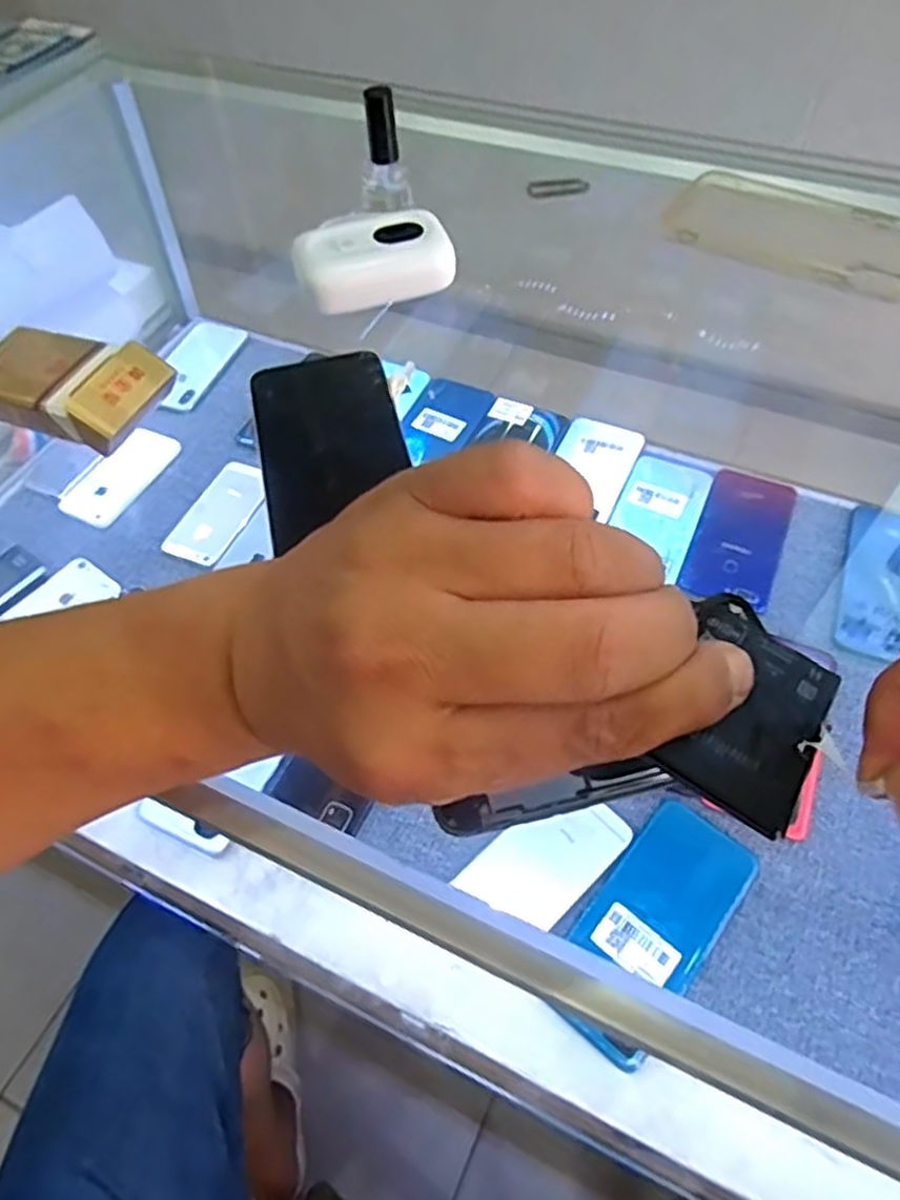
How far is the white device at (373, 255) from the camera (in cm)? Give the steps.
Edge pixels: (296, 276), (452, 241)
Physical size across the line of sight ≈ 9.1 cm
Size in the image = sqrt((452 - 296)^2 + (276 - 241)^2) = 160 px
Focal length ≈ 750 px
Distance = focal length * physical size / size in the image = 750 * 9.1 / 160 = 42.7 cm
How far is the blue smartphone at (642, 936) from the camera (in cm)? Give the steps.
Edge pixels: (710, 823), (580, 1035)
Physical size across the line of sight ≈ 16.2 cm
Size in the image = sqrt((710 - 580)^2 + (1035 - 823)^2) = 249 px
Distance = focal length * physical size / size in the image = 750 * 16.2 / 249 = 48.8 cm
